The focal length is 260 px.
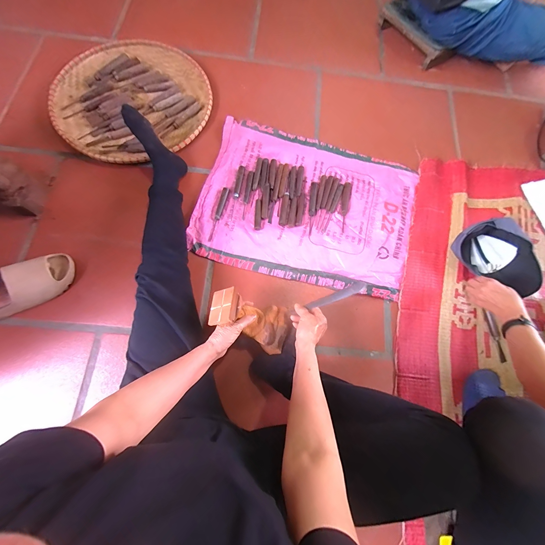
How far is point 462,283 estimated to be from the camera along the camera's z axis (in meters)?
0.751

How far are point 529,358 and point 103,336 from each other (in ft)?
3.095

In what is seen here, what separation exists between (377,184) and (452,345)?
52.6 centimetres

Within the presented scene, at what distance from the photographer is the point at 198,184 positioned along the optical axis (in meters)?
0.831

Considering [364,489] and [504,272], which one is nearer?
[364,489]

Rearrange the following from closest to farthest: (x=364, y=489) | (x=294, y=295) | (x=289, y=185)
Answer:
(x=364, y=489) → (x=294, y=295) → (x=289, y=185)

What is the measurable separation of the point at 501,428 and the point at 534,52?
47.07 inches

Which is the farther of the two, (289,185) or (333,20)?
(333,20)

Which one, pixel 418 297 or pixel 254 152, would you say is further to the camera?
pixel 254 152

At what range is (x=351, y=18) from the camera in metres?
1.033

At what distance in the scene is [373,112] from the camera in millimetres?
1011

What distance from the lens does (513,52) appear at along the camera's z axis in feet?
2.881

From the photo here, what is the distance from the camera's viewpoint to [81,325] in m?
0.655

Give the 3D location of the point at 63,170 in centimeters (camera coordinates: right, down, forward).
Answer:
(-62.6, -30.7, 78.2)

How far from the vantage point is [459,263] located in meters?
0.769

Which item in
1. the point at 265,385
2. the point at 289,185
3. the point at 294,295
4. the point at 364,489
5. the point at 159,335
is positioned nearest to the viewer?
the point at 364,489

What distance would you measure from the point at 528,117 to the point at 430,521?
1280 millimetres

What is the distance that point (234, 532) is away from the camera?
20.9 cm

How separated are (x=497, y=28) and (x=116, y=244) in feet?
4.481

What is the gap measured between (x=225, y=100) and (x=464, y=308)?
1.071 meters

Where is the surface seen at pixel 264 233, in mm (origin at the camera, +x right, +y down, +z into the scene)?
(-25, -118, 777)

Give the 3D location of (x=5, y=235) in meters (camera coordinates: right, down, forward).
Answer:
(-0.741, -0.104, 0.723)

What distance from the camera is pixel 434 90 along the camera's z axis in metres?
0.978
